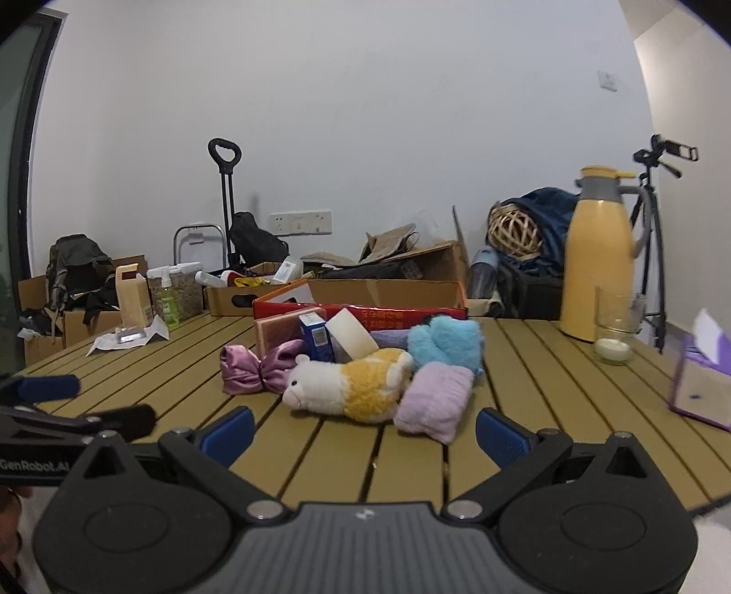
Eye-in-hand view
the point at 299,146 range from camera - 1165 millimetres
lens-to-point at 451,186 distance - 1114 millimetres
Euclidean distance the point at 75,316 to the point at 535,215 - 1520 millimetres
